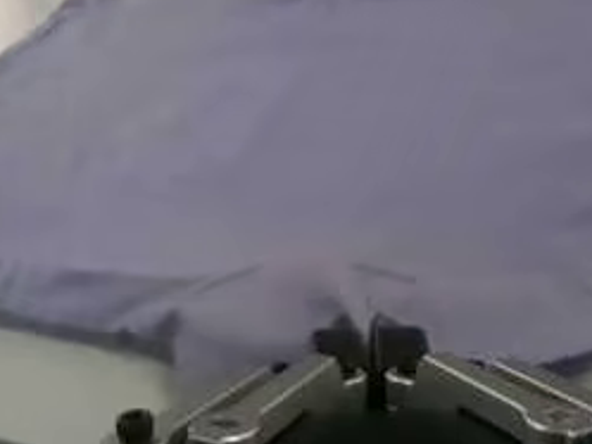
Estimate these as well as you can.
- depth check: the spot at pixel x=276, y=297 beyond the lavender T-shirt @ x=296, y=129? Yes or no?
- No
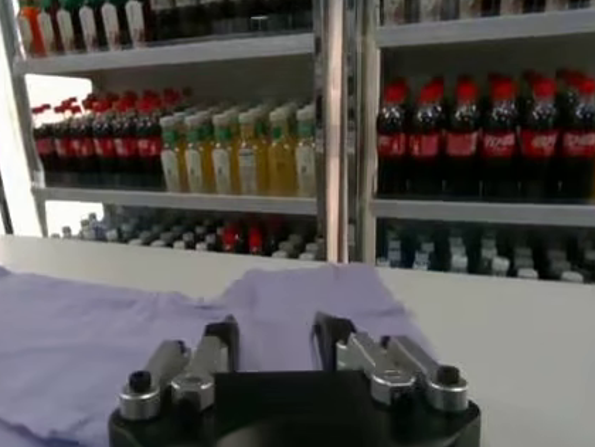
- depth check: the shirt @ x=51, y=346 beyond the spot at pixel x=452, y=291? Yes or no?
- No
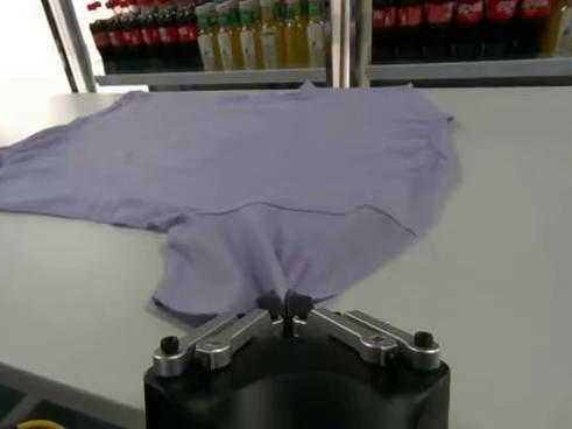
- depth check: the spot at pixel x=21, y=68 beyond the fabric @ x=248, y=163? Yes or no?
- Yes
